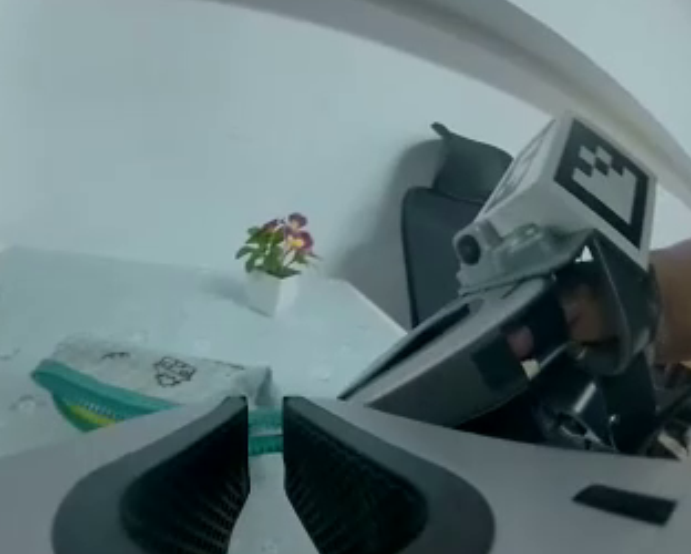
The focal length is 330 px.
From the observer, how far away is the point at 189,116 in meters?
0.579

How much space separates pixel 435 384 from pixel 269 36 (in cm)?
74.1

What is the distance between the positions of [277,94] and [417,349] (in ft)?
2.125

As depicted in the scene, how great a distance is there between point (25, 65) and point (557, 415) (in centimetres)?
91.6

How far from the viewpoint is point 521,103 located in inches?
36.85

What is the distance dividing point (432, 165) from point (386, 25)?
37.2cm

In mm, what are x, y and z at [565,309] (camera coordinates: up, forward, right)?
(-15, 136, 93)

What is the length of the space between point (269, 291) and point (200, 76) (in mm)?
470

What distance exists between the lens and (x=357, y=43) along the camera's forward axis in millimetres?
675

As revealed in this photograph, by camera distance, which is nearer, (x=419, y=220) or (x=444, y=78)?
(x=419, y=220)

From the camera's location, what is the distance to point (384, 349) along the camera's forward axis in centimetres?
50.1

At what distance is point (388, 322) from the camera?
1.969ft

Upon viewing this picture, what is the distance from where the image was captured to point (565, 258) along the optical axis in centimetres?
13.4

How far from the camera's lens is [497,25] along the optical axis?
0.766 m

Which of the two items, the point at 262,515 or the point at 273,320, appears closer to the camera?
the point at 262,515

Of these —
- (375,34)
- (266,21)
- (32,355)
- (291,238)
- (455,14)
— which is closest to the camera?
(32,355)

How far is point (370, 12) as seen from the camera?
663mm

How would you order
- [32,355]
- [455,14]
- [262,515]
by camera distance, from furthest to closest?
[455,14], [32,355], [262,515]

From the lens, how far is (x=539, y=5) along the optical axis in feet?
2.227

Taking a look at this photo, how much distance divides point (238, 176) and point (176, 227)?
175 mm

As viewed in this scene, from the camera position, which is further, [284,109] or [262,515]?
[284,109]

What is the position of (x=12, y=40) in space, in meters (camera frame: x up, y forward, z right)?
(0.474, 0.358, -0.656)

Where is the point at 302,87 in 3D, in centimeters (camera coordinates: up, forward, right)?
(41.4, 65.8, -8.1)
